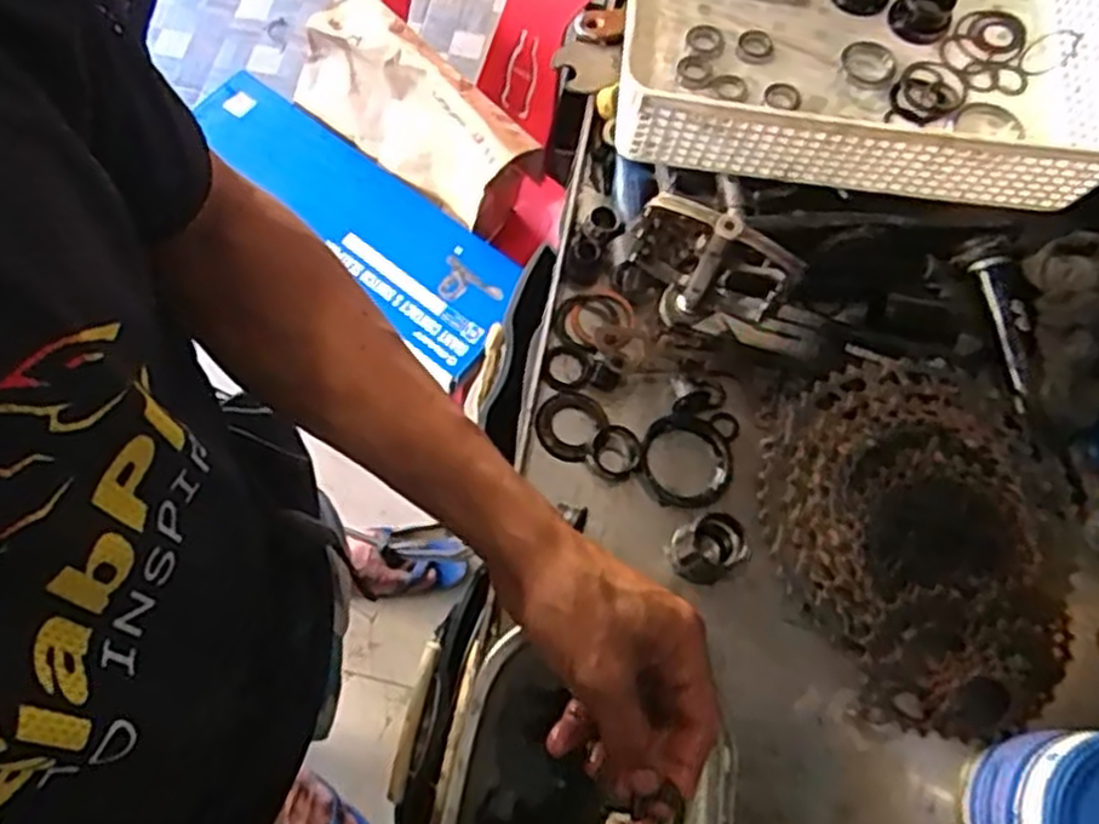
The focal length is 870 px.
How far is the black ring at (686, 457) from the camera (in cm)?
57.4
